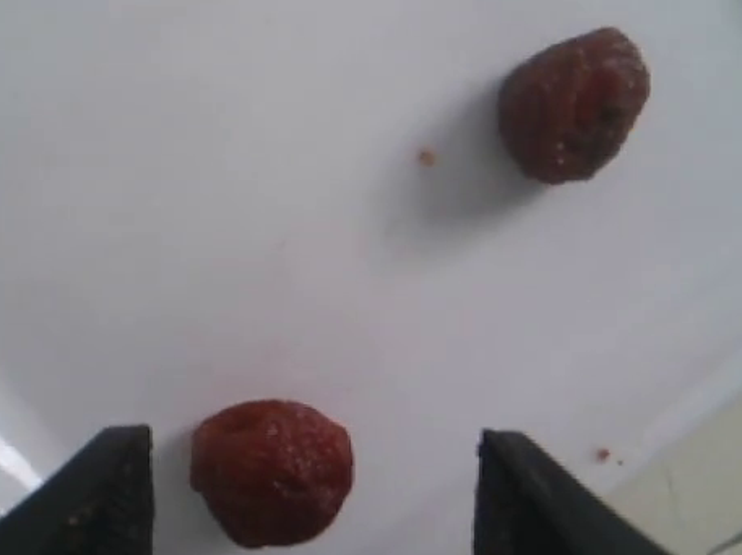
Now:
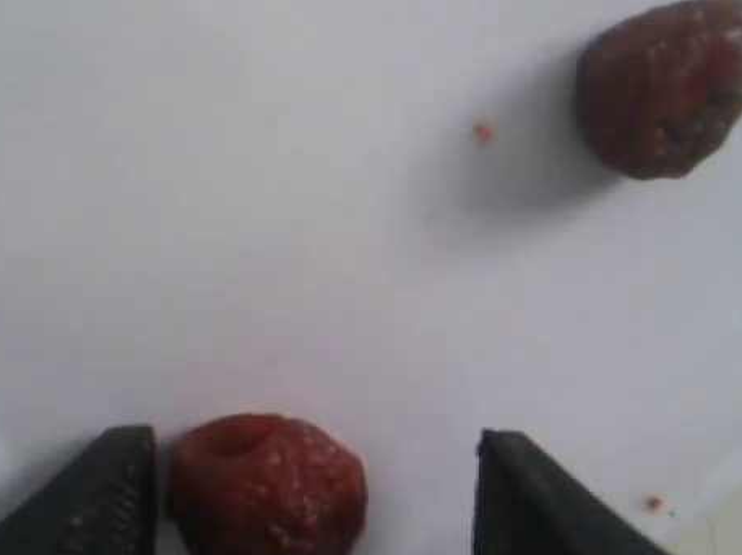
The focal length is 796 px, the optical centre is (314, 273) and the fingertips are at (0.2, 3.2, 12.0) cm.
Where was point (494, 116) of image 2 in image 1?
[434, 142]
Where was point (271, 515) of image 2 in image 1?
[272, 473]
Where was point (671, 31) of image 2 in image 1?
[560, 65]
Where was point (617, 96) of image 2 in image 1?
[526, 119]
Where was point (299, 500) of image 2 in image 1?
[293, 461]
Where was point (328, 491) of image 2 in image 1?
[318, 454]
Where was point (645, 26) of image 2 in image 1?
[543, 62]
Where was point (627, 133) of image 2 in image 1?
[538, 148]
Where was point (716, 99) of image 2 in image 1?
[605, 115]
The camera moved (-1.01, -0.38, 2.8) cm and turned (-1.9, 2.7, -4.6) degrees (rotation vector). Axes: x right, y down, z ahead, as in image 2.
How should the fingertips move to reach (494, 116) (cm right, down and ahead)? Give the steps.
In image 1: (434, 142)
Lens distortion: small
Corrected for the turn = (434, 142) rotated by (1.9, -2.7, 4.6) degrees = (408, 124)
Shift in x = 408 − 494 = -86 px
Pixels from centre = 408 − 314 = 94 px
Depth = (focal length × move right − pixels from centre × move ahead) / shift = (796 × (-1.01) − 94 × 2.8) / (-86) = (-803.96 − 263.2) / (-86) = -1067.16 / (-86) = 12.4 cm
Right of the camera = (x − centre x) × depth / focal length = (494 − 314) × 12.4 / 796 = 2.8 cm
Down from the camera = (y − centre y) × depth / focal length = (116 − 273) × 12.4 / 796 = -2.4 cm
From the fingertips = (right, down, depth) − fingertips = (2.8, -2.4, 12.4) − (0.2, 3.2, 12.0) = (2.6, -5.6, 0.4) cm
If I closed now, would that point be between the fingertips? no
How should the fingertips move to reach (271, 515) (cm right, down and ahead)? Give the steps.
In image 1: (272, 473)
Lens distortion: small
Corrected for the turn = (272, 473) rotated by (1.9, -2.7, 4.6) degrees = (220, 440)
Shift in y = 440 − 515 = -75 px
Pixels from centre = 440 − 273 = 167 px
Depth = (focal length × move down − pixels from centre × move ahead) / shift = (796 × (-0.38) − 167 × 2.8) / (-75) = (-302.48 − 467.6) / (-75) = -770.08 / (-75) = 10.3 cm
Right of the camera = (x − centre x) × depth / focal length = (271 − 314) × 10.3 / 796 = -0.6 cm
Down from the camera = (y − centre y) × depth / focal length = (515 − 273) × 10.3 / 796 = 3.1 cm
From the fingertips = (right, down, depth) − fingertips = (-0.6, 3.1, 10.3) − (0.2, 3.2, 12.0) = (-0.8, -0.1, -1.7) cm
If I closed now, would that point be between the fingertips? yes
